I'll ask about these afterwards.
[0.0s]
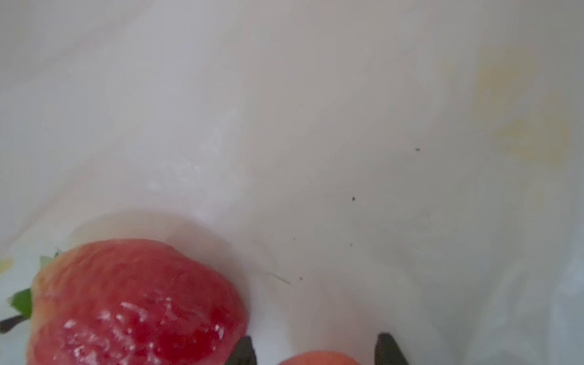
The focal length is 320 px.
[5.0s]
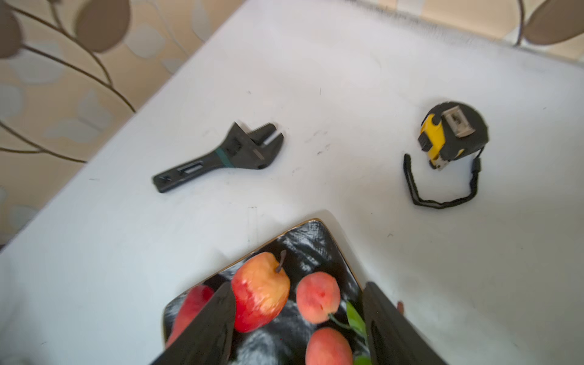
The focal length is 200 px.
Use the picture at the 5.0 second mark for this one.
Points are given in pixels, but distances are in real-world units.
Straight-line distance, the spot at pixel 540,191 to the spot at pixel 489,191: 49 mm.
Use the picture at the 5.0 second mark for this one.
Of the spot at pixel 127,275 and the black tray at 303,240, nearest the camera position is the black tray at 303,240.
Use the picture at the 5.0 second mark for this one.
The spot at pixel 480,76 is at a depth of 282 mm.
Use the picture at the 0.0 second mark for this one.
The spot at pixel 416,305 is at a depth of 102 mm.
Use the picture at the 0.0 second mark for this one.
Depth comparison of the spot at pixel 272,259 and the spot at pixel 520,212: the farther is the spot at pixel 272,259.
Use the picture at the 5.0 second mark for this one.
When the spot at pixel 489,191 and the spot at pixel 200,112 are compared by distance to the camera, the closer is the spot at pixel 489,191.
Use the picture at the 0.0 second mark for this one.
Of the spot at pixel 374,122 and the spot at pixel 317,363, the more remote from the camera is the spot at pixel 374,122.
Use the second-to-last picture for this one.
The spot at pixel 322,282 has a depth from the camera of 119 mm.
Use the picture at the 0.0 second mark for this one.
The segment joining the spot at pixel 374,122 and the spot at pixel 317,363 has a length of 72 mm.
